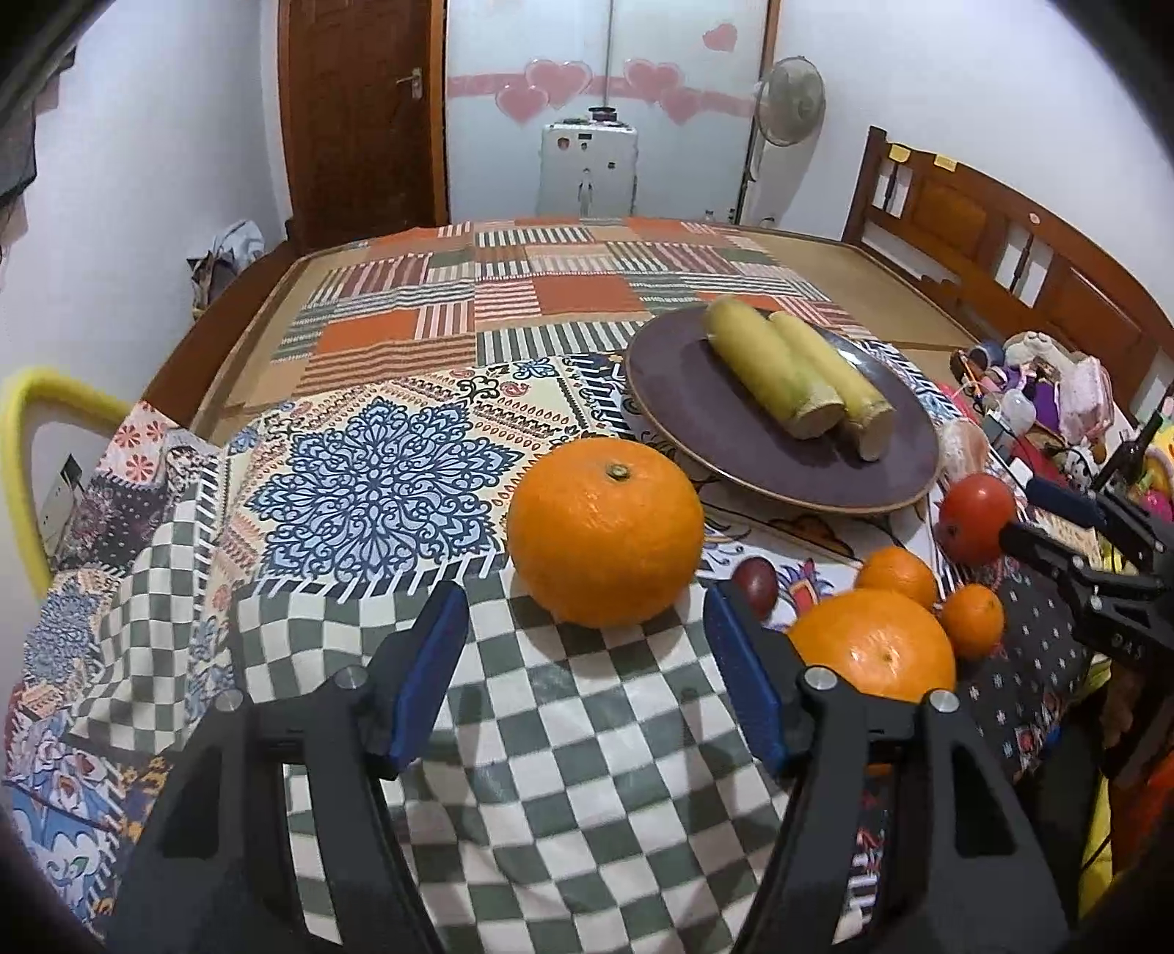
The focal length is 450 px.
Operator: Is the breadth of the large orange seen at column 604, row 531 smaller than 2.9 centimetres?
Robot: no
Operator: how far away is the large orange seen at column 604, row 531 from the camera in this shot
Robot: The image puts the large orange seen at column 604, row 531 at a depth of 12.8 centimetres.
